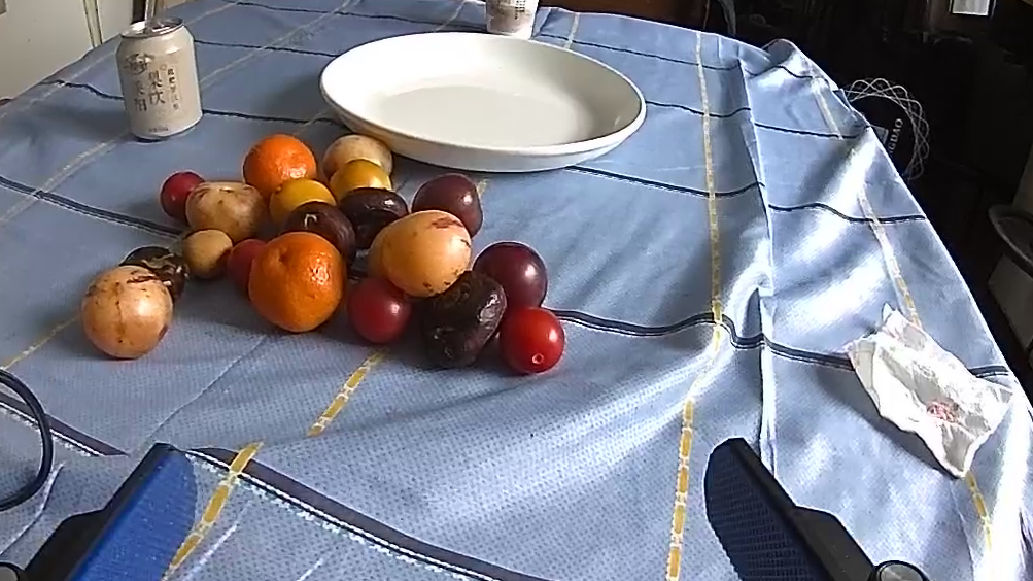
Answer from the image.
(1) To swap the orange tomato-like fruit at pixel (298, 275) and the small red tomato at pixel (532, 336), which way should someone at the camera slide the orange tomato-like fruit at pixel (298, 275), left or right?
Solution: right
(2) Viewed from the camera, which direction does the orange tomato-like fruit at pixel (298, 275) move if it trades places with the small red tomato at pixel (532, 336): left or right?
Solution: right
